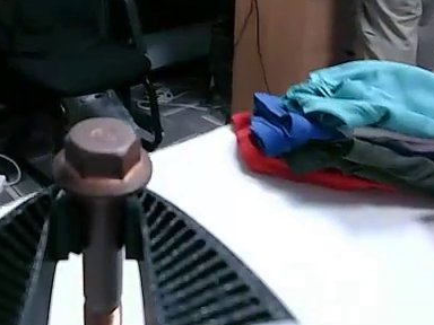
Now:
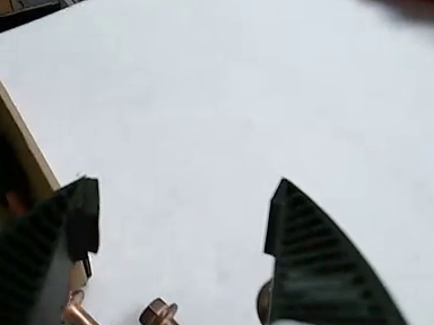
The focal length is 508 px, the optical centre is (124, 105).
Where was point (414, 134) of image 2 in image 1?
[316, 305]
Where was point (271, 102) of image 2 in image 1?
hidden
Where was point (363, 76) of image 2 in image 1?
[269, 254]
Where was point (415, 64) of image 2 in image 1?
[312, 242]
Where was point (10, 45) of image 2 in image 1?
out of view
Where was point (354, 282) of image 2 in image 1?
on the gripper
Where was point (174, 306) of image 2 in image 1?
out of view
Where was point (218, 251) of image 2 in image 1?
out of view
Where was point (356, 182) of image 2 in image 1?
out of view
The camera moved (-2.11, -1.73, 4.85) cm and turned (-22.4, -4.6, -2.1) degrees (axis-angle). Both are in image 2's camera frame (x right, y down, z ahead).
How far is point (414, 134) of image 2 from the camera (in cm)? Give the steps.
In image 1: (316, 305)
Lens distortion: small
With the camera's turn undone = (316, 305) rotated by (22.4, 4.6, 2.1) degrees = (345, 107)
Shift in x = 345 − 414 = -69 px
Pixels from centre = 345 − 124 = 221 px
Depth = (focal length × move right − pixels from centre × move ahead) ÷ shift = (508 × (-2.11) − 221 × 4.85) ÷ (-69) = (-1071.88 − 1071.85) ÷ (-69) = -2143.73 ÷ (-69) = 31.1 cm
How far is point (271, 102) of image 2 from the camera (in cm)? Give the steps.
In image 1: hidden, so can't triangulate
Depth by eye ≈ 34.1 cm
